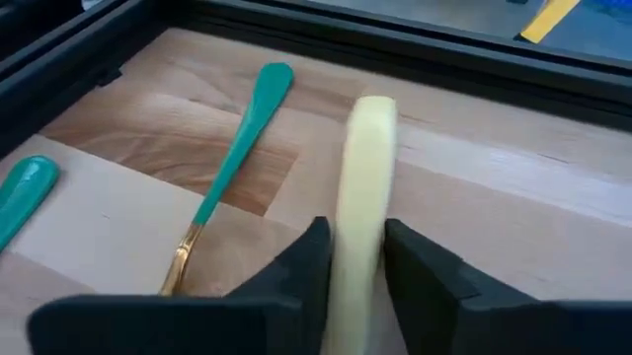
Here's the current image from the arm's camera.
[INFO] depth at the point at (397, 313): 7 centimetres
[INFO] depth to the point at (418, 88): 15 centimetres
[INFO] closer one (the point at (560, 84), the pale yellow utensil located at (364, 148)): the pale yellow utensil located at (364, 148)
